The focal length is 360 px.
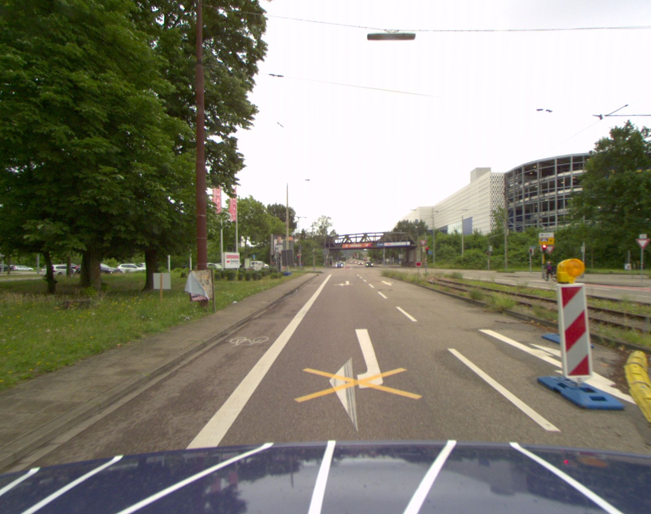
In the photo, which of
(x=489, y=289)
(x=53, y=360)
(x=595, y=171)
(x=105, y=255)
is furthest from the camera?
(x=595, y=171)

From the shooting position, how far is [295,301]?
1552 centimetres

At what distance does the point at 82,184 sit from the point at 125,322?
348 inches

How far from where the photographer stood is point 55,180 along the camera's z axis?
13.5 metres

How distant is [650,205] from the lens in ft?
171

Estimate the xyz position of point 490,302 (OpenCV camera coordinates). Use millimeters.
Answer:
(5588, 1551, 11915)

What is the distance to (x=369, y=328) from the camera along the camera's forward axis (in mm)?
8683

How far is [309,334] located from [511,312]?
6147 mm

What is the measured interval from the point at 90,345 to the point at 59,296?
1464cm

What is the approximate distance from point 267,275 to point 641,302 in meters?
29.4

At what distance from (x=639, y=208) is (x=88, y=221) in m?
66.9

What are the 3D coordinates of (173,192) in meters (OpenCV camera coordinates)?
(-6.14, -2.60, 14.55)

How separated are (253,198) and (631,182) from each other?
57098mm

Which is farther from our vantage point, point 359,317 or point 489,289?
point 489,289

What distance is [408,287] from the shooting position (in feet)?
69.3

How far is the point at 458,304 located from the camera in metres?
13.6

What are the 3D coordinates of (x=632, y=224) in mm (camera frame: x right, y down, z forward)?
(42303, -4460, 48382)

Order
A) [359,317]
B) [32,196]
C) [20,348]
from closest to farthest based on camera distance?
[20,348] → [359,317] → [32,196]

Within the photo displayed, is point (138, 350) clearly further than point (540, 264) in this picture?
No

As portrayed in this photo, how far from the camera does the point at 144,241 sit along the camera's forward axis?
536 inches

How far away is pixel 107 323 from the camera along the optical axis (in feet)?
24.7

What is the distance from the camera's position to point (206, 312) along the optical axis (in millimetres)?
10108

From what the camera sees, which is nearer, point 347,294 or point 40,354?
point 40,354
